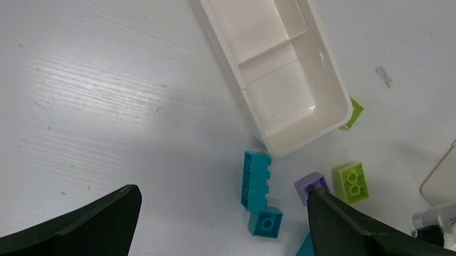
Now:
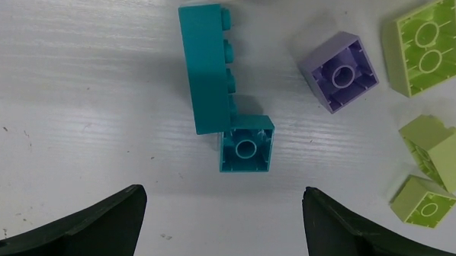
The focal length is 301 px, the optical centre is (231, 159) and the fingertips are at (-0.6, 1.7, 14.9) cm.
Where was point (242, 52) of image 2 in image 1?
[272, 176]
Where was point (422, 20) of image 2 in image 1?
[350, 171]
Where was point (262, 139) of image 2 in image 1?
[275, 220]
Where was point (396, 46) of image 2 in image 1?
[339, 181]
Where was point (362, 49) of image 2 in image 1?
[324, 181]
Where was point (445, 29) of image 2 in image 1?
[360, 176]
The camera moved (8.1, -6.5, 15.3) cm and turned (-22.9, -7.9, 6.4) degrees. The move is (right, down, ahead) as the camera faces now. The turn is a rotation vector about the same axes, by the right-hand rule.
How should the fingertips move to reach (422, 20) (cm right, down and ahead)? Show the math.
Same point in image 1: (350, 171)
Lens distortion: small
Corrected for the turn = (350, 171) rotated by (22.9, 7.9, -6.4) degrees = (407, 23)
Shift in x = 407 − 422 = -15 px
Pixels from centre = 407 − 231 = 176 px
Depth = (focal length × move right − pixels from centre × move ahead) ÷ shift = (301 × 8.1 − 176 × 15.3) ÷ (-15) = (2438.1 − 2692.8) ÷ (-15) = -254.7 ÷ (-15) = 17.0 cm
Right of the camera ≈ 11.0 cm
Down from the camera ≈ -7.9 cm
From the fingertips = (right, down, depth) − fingertips = (11.0, -7.9, 17.0) − (-0.6, 1.7, 14.9) = (11.6, -9.6, 2.1) cm
If I closed now, would that point be between the fingertips? no
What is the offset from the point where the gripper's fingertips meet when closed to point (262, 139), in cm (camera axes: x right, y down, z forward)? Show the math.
Same point in image 1: (275, 220)
Lens distortion: small
Corrected for the turn = (275, 220) rotated by (22.9, 7.9, -6.4) degrees = (319, 90)
Shift in x = 319 − 262 = 57 px
Pixels from centre = 319 − 231 = 88 px
Depth = (focal length × move right − pixels from centre × move ahead) ÷ shift = (301 × 8.1 − 88 × 15.3) ÷ 57 = (2438.1 − 1346.4) ÷ 57 = 1091.7 ÷ 57 = 19.2 cm
Right of the camera = (x − centre x) × depth ÷ focal length = (262 − 231) × 19.2 ÷ 301 = 2.0 cm
Down from the camera = (y − centre y) × depth ÷ focal length = (139 − 159) × 19.2 ÷ 301 = -1.3 cm
From the fingertips = (right, down, depth) − fingertips = (2.0, -1.3, 19.2) − (-0.6, 1.7, 14.9) = (2.6, -3.0, 4.3) cm
If I closed now, would that point be between the fingertips? no
